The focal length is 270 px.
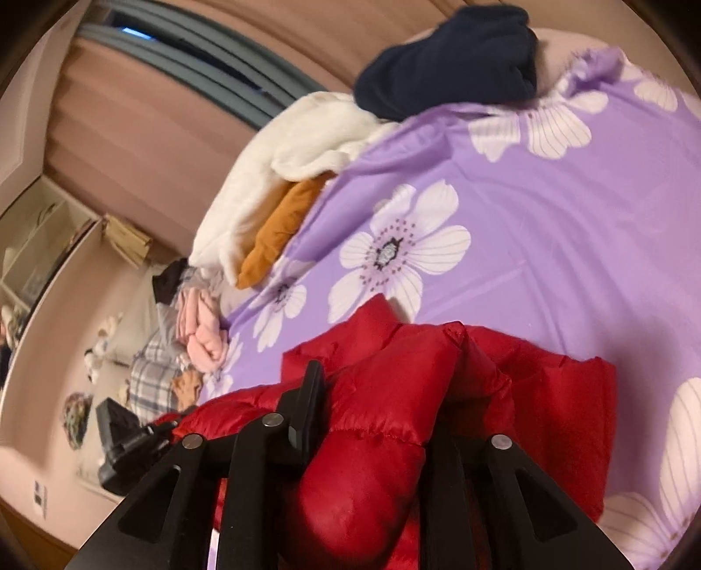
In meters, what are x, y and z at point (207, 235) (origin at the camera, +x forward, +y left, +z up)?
(0.572, 0.344, 0.159)

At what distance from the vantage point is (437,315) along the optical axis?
9.75 inches

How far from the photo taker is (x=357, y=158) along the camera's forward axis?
38.1 cm

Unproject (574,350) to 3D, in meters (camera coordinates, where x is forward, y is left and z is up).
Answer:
(0.129, -0.147, -0.032)

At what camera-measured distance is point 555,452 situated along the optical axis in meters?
0.09

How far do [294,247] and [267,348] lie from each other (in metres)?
0.21

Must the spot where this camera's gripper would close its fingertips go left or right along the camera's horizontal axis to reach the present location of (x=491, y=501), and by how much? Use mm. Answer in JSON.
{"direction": "right", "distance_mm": 36}

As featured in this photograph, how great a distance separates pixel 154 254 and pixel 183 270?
1.425ft

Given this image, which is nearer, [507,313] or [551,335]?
[551,335]

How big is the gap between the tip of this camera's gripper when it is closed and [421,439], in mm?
70

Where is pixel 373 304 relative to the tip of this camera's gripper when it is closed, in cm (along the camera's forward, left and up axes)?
(14.9, -2.3, 3.4)

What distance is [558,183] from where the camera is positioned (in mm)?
181

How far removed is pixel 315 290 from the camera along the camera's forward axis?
47.5 centimetres

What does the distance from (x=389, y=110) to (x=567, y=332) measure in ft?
1.37

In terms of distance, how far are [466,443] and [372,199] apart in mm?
400

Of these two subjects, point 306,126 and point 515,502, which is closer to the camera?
point 515,502

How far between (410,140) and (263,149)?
0.31m

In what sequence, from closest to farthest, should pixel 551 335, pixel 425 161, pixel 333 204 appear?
pixel 551 335, pixel 425 161, pixel 333 204

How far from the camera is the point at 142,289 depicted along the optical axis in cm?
134.0

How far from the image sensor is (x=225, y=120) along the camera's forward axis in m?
0.96

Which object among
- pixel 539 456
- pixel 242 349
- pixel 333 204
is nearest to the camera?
pixel 539 456

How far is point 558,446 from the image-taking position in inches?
3.66

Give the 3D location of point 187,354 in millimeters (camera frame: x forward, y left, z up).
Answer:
(750, 526, -174)

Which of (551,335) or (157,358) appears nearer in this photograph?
(551,335)

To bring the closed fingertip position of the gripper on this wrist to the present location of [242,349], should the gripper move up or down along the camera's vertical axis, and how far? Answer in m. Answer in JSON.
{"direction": "down", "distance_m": 0.086}

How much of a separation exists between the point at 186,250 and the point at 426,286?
5.805ft

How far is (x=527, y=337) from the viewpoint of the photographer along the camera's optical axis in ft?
0.54
